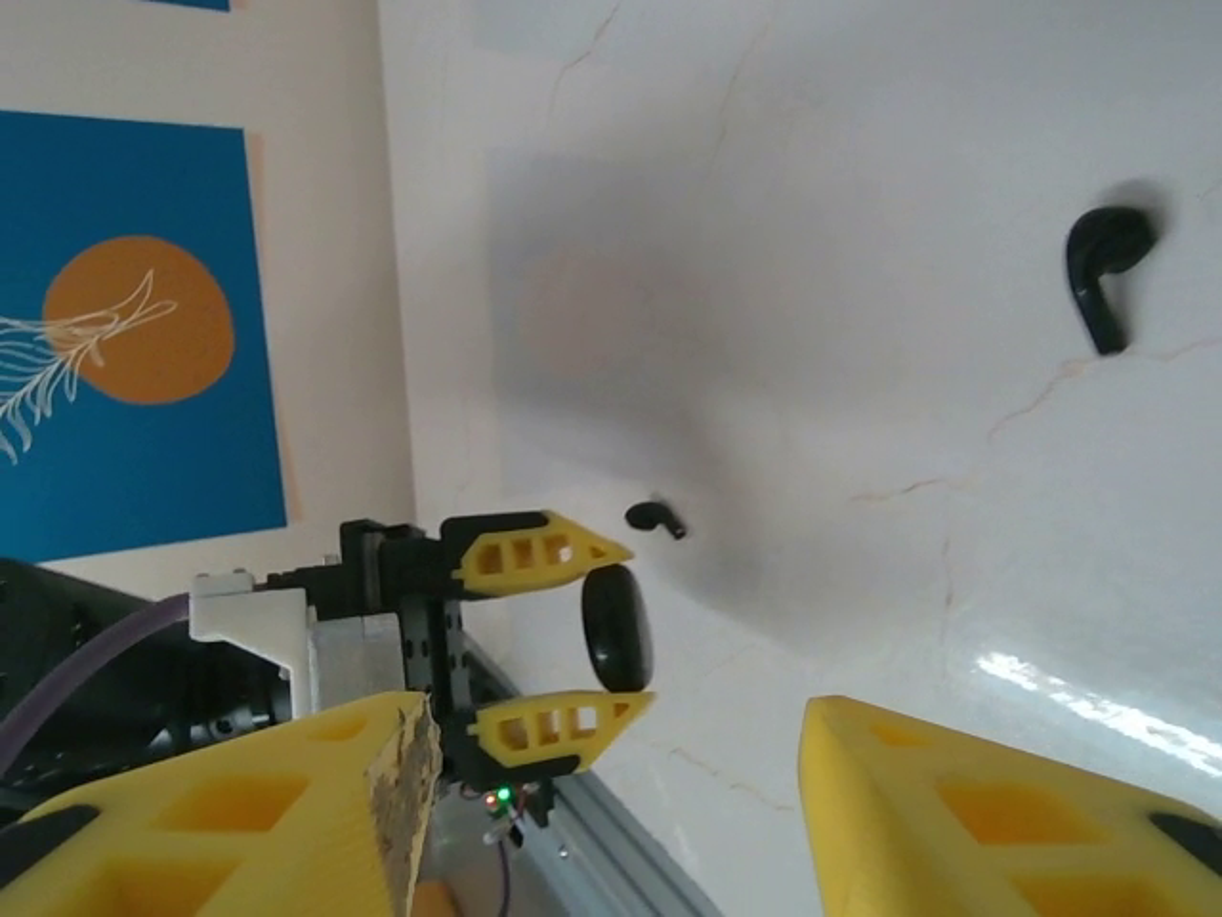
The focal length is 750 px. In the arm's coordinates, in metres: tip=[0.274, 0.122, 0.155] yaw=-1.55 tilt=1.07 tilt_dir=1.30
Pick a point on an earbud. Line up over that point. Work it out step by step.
Earbud: pixel (1110, 239)
Where the gripper would land: (1195, 546)
Offset right in the picture ≈ -0.022 m
Offset up in the picture ≈ 0.066 m
Picture right, in the arm's axes = (cos(yaw), sin(yaw)) = (cos(-1.55), sin(-1.55)) = (0.021, -1.000)
Picture up, in the arm's axes = (-sin(yaw), cos(yaw)) = (1.000, 0.021)
Move = offset right * picture right + offset up * picture up = -0.022 * (0.021, -1.000) + 0.066 * (1.000, 0.021) = (0.066, 0.023) m
New position = tip + move = (0.274, 0.122) + (0.066, 0.023) = (0.340, 0.145) m
Distance to move = sqrt(0.066^2 + 0.023^2) = 0.070 m
Lined up before the move (within 0.02 m)? 0.070 >= 0.02, so no
